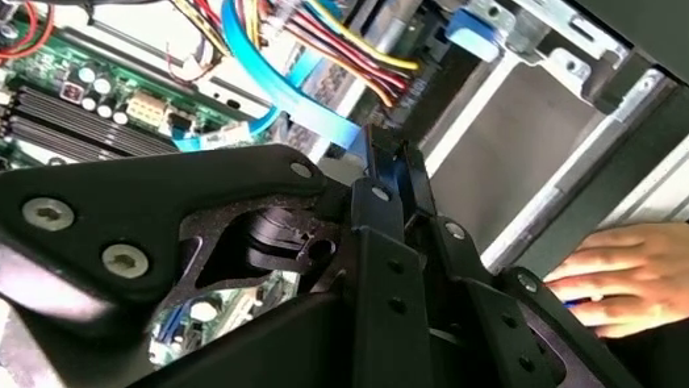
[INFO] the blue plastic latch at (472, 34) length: 1.7 centimeters
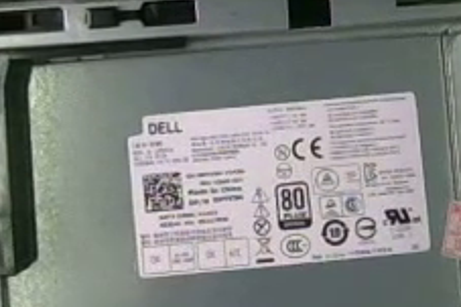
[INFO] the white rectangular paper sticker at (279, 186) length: 7.7 centimeters
